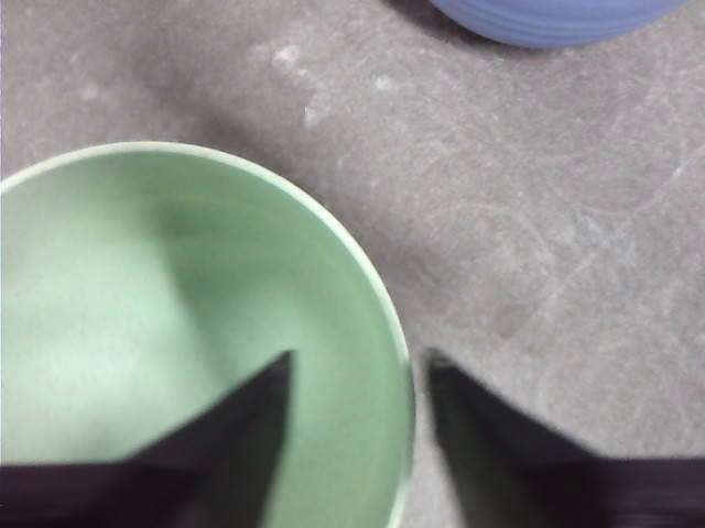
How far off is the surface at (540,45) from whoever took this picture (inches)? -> 8.0 inches, roughly.
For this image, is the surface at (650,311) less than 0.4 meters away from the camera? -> Yes.
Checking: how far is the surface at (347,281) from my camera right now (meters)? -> Its depth is about 0.152 meters.
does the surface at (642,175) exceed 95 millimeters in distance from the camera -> Yes.
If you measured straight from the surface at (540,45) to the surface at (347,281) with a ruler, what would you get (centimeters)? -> Close to 13.2 centimeters.
